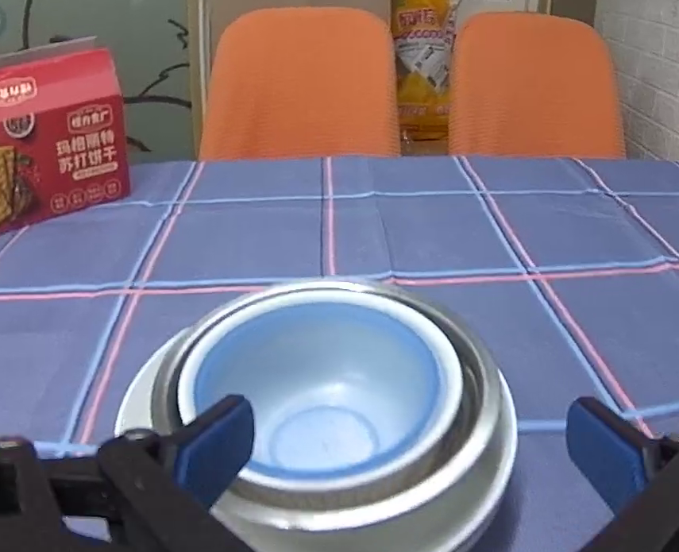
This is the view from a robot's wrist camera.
Q: Where along the depth axis is the checked tablecloth at (642,242), counting from the camera (centimetres)?
A: 48.1
Q: Based on this photo, what's the distance between point (125,72) and point (477,315) (centimetres)?
A: 145.6
Q: From this vantage point, how far off is point (216,147) (centimetres)?
A: 106.1
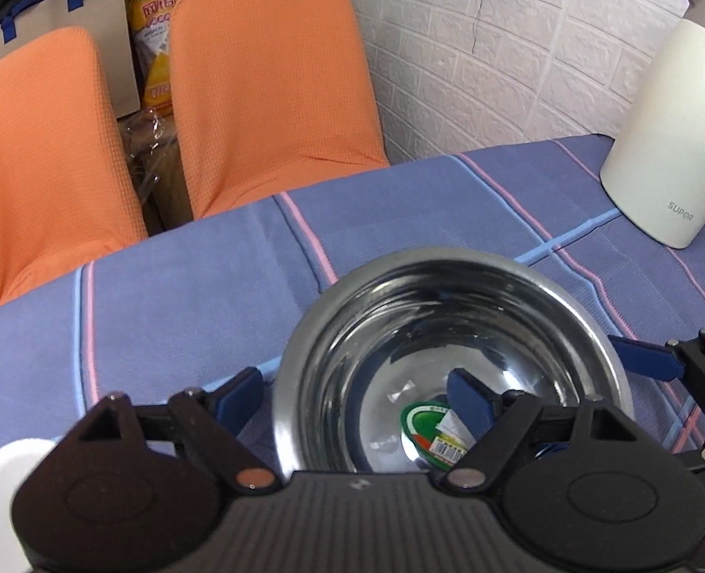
Q: Where along the depth axis is the yellow bag at (152,38), counting from the camera (centimetres)?
A: 61.1
Q: Based on this photo, what's the distance between the yellow bag at (152,38) and point (585,351) (centimetres)?
A: 98.7
Q: From this vantage point, how far off is point (455,337) (centimetres)?
A: 15.6
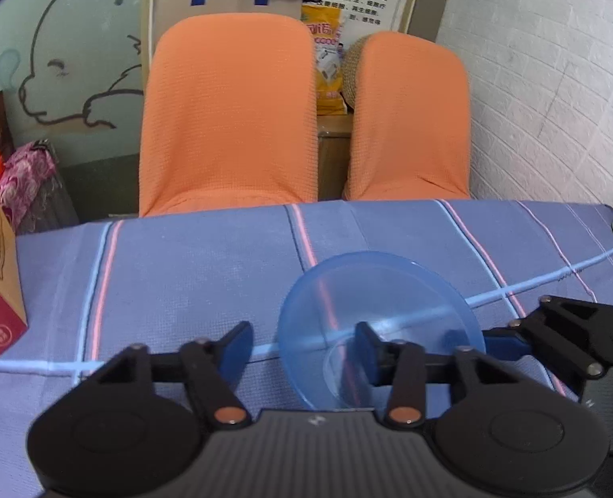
Q: Where along the depth axis is the translucent blue bowl at (383,302), counting from the camera (centimetres)?
A: 14.9
Q: Based on this photo, what's the distance between the translucent blue bowl at (383,302) and the checked blue tablecloth at (169,270) (centimetres)?
A: 13.6
Q: From this vantage point, how far off is the checked blue tablecloth at (169,270) (centimetres)?
A: 18.3
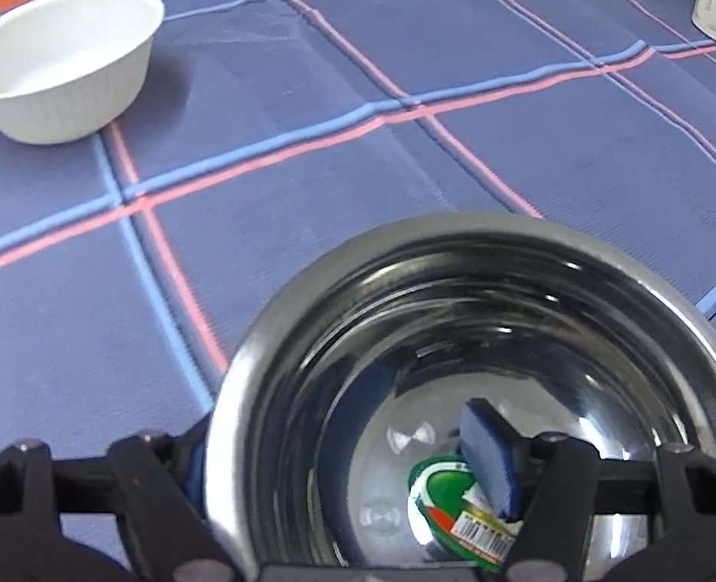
Q: Where along the depth axis is the checked tablecloth at (356,132), counting from the camera (centimetres)?
A: 26.4
Q: Based on this photo, what's the distance between the steel bowl at (489,376) and the checked tablecloth at (356,132) (centimetres)?
A: 14.8
Q: From this vantage point, how far off is the white bowl at (63,64) (centimetres)?
A: 27.4
